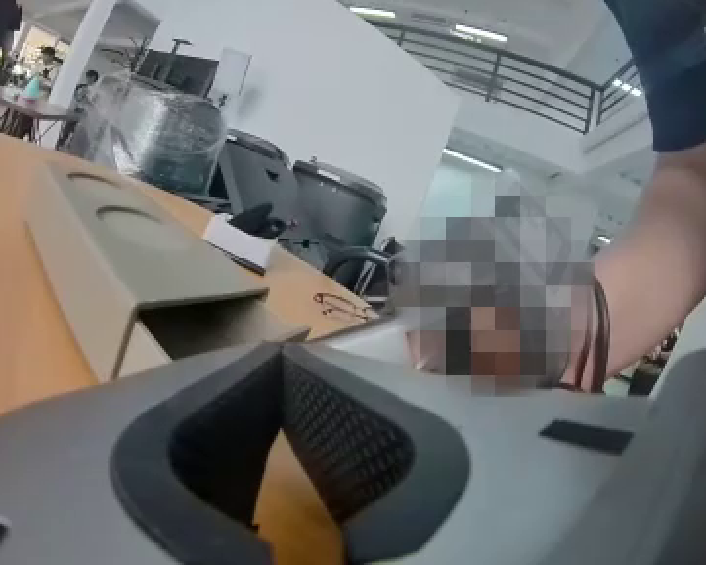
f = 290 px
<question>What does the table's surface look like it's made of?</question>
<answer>It looks like wood or a wood-effect laminate.</answer>
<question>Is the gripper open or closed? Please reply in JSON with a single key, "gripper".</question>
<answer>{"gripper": "closed"}</answer>
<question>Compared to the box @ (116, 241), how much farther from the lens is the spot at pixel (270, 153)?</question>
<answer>6.0 feet</answer>
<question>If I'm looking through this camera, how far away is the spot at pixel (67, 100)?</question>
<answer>7.5 feet</answer>
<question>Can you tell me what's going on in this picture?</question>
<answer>A gripper's dark fingers are seen up close near a wooden-looking table with a greyish box and a pair of glasses on it, while a person's arm reaches in from the right in a bright indoor space with a railed upper level.</answer>
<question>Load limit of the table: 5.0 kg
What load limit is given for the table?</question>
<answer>The table's load limit is given as 5.0 kg.</answer>
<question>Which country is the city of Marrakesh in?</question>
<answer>Marrakesh is in Morocco.</answer>
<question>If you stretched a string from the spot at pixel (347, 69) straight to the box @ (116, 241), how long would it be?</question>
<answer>10.7 feet</answer>
